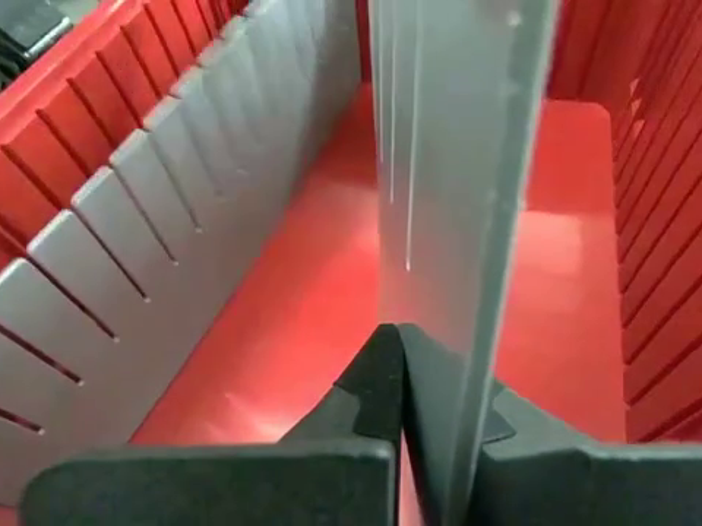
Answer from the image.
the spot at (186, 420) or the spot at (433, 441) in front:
the spot at (433, 441)
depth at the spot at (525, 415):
65 millimeters
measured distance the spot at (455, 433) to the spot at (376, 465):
30 millimeters
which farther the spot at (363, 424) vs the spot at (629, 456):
the spot at (363, 424)
